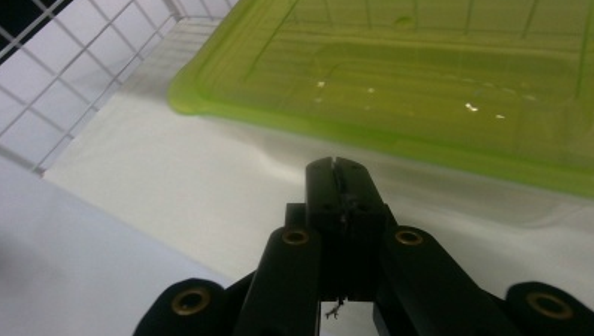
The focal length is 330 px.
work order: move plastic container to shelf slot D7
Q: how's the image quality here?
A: a bit soft and grainy
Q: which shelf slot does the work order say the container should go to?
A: it should go to shelf slot D7.
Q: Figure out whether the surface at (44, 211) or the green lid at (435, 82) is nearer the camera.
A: The green lid at (435, 82).
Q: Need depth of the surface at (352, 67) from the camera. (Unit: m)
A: About 0.176 meters.
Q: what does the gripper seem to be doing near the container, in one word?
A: reaching
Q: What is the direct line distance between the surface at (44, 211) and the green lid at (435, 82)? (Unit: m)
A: About 0.245 meters.
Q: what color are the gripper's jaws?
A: the gripper's jaws are black.
